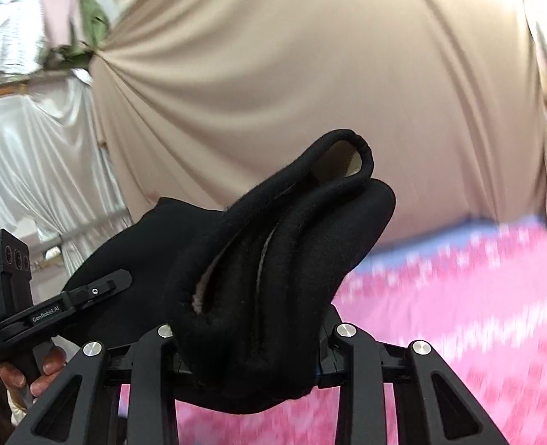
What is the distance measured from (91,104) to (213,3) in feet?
2.491

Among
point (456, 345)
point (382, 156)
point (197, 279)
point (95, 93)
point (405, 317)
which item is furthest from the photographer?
point (95, 93)

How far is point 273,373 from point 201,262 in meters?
0.039

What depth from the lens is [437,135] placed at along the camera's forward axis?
1.584 feet

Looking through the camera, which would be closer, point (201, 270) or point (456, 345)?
point (201, 270)

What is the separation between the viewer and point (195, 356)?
64 mm

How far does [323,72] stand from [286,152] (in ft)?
0.741

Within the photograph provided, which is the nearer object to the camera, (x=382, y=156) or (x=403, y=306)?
(x=403, y=306)

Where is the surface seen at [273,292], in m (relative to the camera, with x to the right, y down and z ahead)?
(0.000, 0.021, 0.073)

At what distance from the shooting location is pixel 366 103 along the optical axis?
0.507 metres

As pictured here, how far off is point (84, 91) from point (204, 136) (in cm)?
73.0

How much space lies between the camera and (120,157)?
0.928 m

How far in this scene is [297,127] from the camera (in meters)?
0.589

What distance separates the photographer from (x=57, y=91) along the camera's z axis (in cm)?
66.4

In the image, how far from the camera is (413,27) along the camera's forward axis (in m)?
0.381

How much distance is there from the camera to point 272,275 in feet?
0.246

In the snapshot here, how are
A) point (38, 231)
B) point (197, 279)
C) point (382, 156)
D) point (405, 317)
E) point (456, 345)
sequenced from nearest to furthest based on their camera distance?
1. point (197, 279)
2. point (456, 345)
3. point (405, 317)
4. point (382, 156)
5. point (38, 231)

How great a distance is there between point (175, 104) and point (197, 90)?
0.104 metres

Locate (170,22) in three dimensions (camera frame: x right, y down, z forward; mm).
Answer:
(-305, -616, 551)

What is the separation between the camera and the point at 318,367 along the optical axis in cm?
7.0

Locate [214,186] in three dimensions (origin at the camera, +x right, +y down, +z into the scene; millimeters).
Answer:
(-186, -116, 788)

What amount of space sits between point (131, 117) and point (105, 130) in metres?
0.203

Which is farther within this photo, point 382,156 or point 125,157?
point 125,157
